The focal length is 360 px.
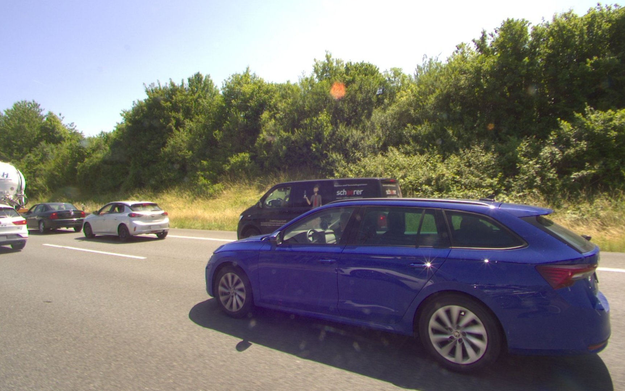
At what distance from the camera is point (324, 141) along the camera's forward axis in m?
23.7

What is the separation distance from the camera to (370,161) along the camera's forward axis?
72.4ft

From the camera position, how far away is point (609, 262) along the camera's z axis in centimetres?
281

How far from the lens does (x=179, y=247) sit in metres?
11.1

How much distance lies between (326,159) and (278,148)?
400cm

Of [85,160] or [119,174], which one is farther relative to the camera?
[85,160]

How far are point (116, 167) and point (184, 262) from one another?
3208 cm

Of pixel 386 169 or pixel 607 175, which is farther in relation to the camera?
pixel 386 169

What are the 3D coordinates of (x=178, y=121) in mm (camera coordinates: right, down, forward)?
(-12774, -6796, 33715)

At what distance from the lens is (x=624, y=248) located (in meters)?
9.78

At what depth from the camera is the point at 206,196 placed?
26.5 metres

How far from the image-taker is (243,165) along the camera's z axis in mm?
27508

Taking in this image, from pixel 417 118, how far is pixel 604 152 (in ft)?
32.7

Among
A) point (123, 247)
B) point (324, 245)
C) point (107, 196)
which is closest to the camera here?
point (324, 245)

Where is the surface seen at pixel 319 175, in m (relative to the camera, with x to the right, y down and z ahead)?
(0.47, -1.29, 23.52)

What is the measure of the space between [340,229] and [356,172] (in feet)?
53.2

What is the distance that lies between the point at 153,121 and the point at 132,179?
213 inches

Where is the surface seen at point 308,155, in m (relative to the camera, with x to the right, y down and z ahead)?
(-0.25, -2.64, 24.81)

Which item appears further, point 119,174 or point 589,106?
point 119,174

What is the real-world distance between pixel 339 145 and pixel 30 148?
1913 inches

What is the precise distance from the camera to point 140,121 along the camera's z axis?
3509cm

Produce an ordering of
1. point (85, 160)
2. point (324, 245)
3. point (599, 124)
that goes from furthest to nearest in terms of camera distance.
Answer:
point (85, 160) > point (599, 124) > point (324, 245)

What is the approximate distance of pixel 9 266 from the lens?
26.5ft
